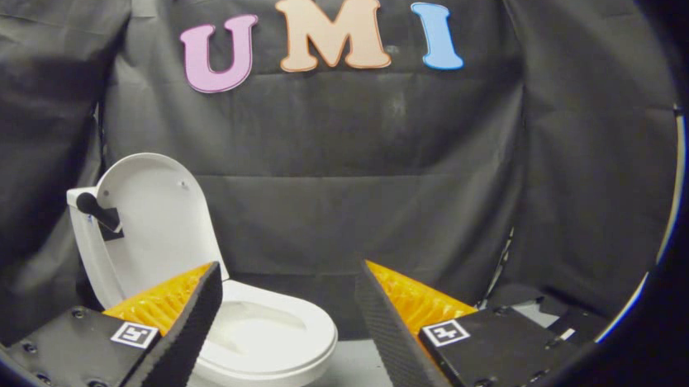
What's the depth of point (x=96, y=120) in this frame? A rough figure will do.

64 centimeters.

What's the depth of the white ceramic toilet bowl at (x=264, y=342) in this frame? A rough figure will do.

47 centimeters.

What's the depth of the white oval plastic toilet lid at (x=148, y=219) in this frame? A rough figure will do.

49 centimeters.

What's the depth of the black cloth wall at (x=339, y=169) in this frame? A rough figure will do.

79 centimeters.

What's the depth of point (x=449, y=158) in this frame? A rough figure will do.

81 centimeters.

